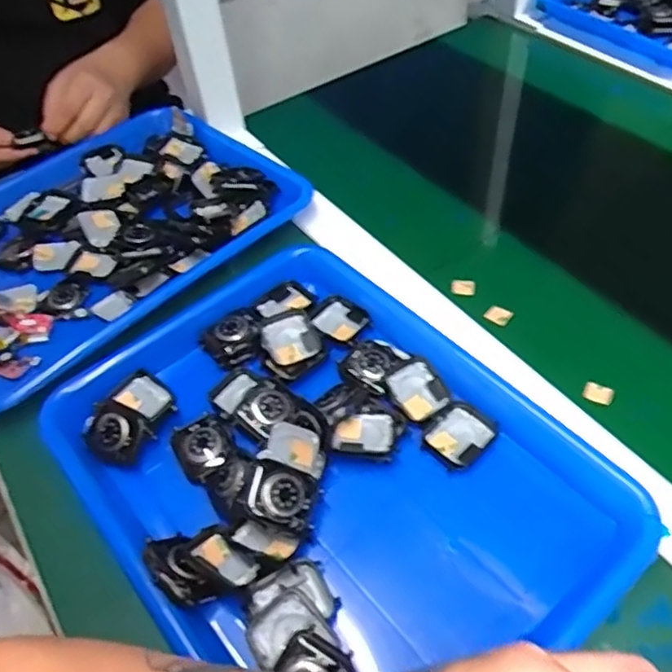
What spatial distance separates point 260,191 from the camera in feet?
1.86

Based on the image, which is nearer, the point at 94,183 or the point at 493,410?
the point at 493,410

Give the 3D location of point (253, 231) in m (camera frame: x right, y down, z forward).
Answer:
(-0.071, -0.090, 0.542)

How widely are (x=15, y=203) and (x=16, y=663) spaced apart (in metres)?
0.43

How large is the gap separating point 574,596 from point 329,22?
124.6 centimetres

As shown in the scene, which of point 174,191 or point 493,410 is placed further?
point 174,191

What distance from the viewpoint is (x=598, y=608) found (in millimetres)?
329

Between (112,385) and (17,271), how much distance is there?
0.610 ft

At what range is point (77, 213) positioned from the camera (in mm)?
565

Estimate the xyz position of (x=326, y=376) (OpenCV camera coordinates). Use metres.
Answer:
(-0.007, 0.029, 0.455)

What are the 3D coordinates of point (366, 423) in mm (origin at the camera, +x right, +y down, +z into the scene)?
(21, 58, 418)

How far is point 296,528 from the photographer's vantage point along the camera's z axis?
0.37 m

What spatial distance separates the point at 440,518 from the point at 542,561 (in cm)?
6.3

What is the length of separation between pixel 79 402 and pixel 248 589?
17.9cm

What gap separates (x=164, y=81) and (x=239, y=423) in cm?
75.7

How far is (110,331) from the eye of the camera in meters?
0.48

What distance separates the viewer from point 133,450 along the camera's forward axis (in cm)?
41.8

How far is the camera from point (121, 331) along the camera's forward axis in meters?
0.48

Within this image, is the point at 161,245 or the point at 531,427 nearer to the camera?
the point at 531,427

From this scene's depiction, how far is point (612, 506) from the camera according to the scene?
1.199 feet

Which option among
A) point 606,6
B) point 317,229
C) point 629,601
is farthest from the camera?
point 606,6

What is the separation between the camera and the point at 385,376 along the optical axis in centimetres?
43.9

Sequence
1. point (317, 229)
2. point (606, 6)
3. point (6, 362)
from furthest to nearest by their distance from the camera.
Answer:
point (606, 6) → point (317, 229) → point (6, 362)
